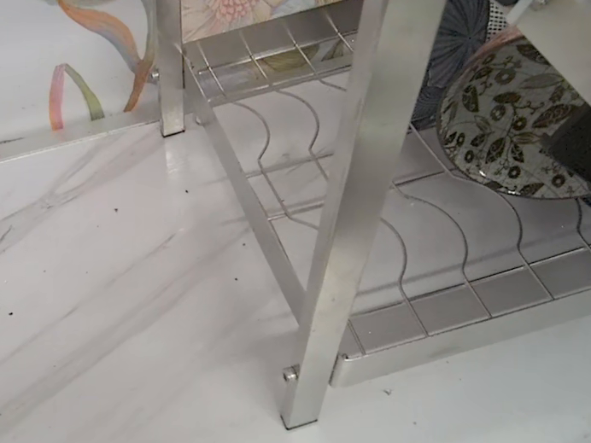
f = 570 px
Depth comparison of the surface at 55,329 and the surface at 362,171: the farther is the surface at 55,329.
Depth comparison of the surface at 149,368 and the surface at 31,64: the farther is the surface at 31,64.
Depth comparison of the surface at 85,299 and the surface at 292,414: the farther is the surface at 85,299.
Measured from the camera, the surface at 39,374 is 347 millimeters away.
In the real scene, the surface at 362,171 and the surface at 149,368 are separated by 213 millimeters, point to point.
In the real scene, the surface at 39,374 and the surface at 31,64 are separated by 268 millimeters, point to point.
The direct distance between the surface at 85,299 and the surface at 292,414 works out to 165 millimeters.
